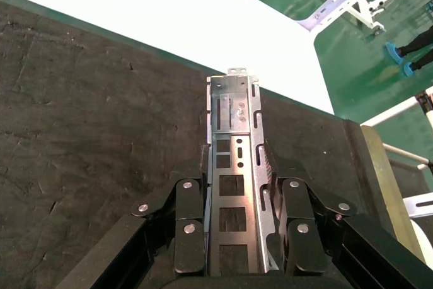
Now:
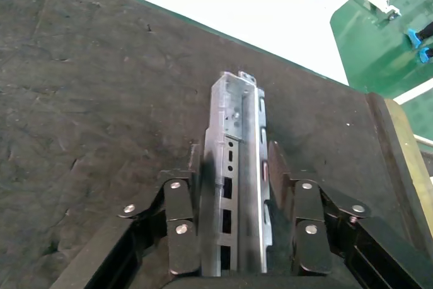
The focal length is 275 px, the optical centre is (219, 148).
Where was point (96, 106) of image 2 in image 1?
[77, 148]
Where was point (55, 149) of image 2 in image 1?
[35, 193]
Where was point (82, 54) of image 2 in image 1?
[65, 96]
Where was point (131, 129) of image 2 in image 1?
[111, 169]
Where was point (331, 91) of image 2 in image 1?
[309, 119]
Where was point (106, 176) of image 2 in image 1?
[84, 217]
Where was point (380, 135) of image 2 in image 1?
[356, 161]
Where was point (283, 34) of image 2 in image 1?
[268, 56]
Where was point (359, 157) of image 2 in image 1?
[335, 184]
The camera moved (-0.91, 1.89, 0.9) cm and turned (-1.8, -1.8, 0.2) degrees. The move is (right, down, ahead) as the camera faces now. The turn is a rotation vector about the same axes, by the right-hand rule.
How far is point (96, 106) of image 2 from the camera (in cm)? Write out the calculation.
Match in image 1: (77, 148)
Lens distortion: small
With the camera's turn undone = (77, 148) rotated by (1.8, 1.8, -0.2) degrees = (88, 140)
Shift in y = 140 − 106 = 34 px
Pixels from centre = 140 − 148 = -8 px
Depth = (focal length × move down − pixels from centre × move ahead) / shift = (275 × 1.89 − (-8) × 0.9) / 34 = (519.75 − (-7.2)) / 34 = 526.95 / 34 = 15.5 cm
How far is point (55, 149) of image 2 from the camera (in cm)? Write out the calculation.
Match in image 1: (35, 193)
Lens distortion: small
With the camera's turn undone = (35, 193) rotated by (1.8, 1.8, -0.2) degrees = (48, 184)
Shift in y = 184 − 149 = 35 px
Pixels from centre = 184 − 148 = 36 px
Depth = (focal length × move down − pixels from centre × move ahead) / shift = (275 × 1.89 − 36 × 0.9) / 35 = (519.75 − 32.4) / 35 = 487.35 / 35 = 13.9 cm
